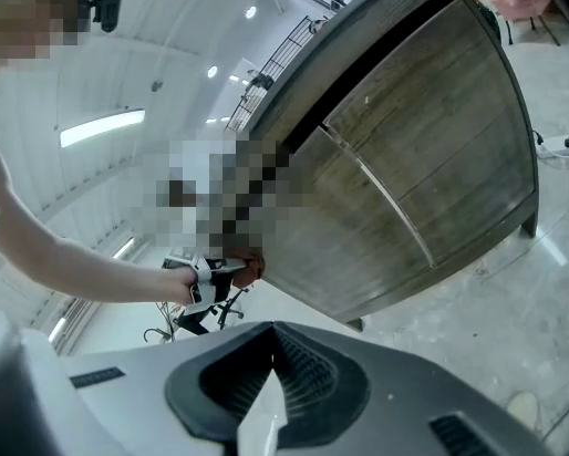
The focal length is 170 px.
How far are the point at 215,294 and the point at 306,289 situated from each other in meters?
0.268

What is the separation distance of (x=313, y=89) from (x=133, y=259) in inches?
207.68

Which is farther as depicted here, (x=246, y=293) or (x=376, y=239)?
(x=246, y=293)

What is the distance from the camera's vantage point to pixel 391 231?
0.331m

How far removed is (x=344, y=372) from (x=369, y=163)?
299 millimetres

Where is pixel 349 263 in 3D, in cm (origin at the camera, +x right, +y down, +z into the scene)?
(16.3, 8.8, 40.0)

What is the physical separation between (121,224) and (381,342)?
4719 mm

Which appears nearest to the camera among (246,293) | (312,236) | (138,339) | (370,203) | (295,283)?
(370,203)

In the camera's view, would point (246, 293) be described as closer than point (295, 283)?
No

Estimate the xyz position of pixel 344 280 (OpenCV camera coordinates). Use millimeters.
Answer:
(168, 144, 437)

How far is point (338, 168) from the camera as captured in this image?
11.07 inches

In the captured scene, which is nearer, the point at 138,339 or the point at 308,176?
the point at 308,176

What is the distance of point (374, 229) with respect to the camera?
0.335 m

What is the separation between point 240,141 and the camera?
0.272 metres

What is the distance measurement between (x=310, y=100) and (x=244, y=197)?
0.213 metres

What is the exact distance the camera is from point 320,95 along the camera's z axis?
21.6cm

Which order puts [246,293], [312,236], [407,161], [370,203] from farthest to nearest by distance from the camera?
[246,293]
[312,236]
[370,203]
[407,161]

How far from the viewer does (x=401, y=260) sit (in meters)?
0.370

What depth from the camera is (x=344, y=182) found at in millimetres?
292

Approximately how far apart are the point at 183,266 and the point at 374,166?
41.0 cm

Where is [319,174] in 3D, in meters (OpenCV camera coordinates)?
(0.062, -0.096, 0.292)

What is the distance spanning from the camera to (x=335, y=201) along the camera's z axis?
0.316 metres

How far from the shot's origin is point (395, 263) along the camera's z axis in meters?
0.379
